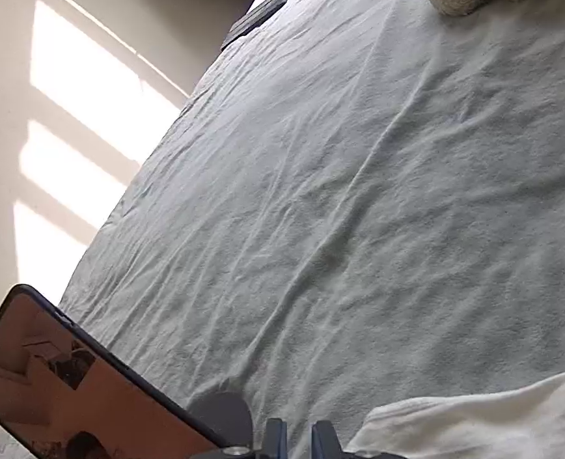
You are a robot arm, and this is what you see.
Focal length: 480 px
The image puts the spot at pixel x=278, y=398 at a depth of 24.9 cm.
Depth-wise, of the spot at pixel x=421, y=346 and the spot at pixel x=353, y=327, the nearer is the spot at pixel x=421, y=346.
In the real scene, the phone near x=79, y=402 and the spot at pixel x=349, y=426 are separated by 13.6 cm, point to point.
Measured from the camera, the phone near x=79, y=402 is 22.0 cm away.
